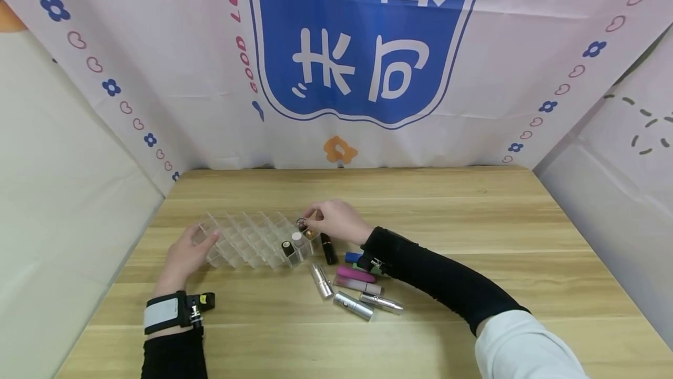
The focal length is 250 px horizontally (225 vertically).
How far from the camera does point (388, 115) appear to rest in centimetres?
57.4

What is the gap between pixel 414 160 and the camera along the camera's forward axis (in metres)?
0.705

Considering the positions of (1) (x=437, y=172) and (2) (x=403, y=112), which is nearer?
(2) (x=403, y=112)

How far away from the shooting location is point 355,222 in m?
0.431

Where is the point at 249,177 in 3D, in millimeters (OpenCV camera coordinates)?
(-254, -36, 675)

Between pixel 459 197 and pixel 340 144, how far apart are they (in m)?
0.342

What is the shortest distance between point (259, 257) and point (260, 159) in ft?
1.072

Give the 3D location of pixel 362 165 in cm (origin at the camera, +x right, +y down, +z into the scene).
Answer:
(5.0, -7.9, 71.9)

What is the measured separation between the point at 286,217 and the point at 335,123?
266mm

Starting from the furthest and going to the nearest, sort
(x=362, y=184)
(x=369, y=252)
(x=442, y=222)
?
1. (x=362, y=184)
2. (x=442, y=222)
3. (x=369, y=252)

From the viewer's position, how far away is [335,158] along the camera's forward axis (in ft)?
2.312

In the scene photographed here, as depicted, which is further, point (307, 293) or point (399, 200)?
point (399, 200)

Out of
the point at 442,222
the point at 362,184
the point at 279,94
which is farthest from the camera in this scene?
the point at 362,184

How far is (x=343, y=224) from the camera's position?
0.427m

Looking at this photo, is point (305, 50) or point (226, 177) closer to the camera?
point (305, 50)

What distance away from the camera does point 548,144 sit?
0.668m

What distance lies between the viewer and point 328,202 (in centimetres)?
46.1

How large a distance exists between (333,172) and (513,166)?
528mm

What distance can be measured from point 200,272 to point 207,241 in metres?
0.099

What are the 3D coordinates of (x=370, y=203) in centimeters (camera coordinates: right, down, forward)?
(6.2, 3.7, 61.2)

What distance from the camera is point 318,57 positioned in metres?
0.480

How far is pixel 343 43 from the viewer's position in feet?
1.390

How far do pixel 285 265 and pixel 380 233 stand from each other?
22.5 centimetres
